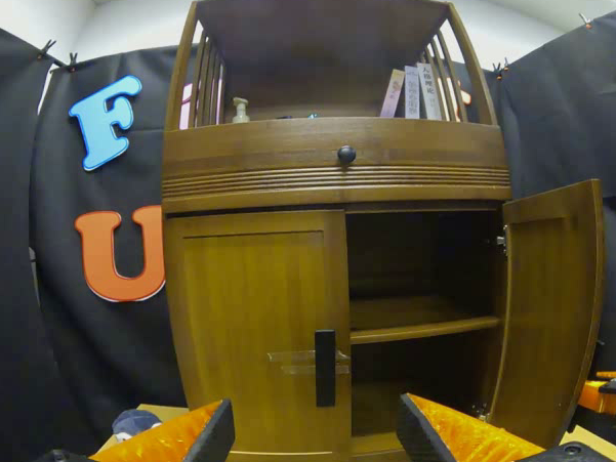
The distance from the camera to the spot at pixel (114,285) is 80.2cm.
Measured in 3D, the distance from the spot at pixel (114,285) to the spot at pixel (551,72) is 163.8cm.
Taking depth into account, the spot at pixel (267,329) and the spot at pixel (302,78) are 74.8cm apart.
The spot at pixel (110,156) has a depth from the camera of 83.0cm.
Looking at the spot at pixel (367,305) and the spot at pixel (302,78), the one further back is the spot at pixel (302,78).
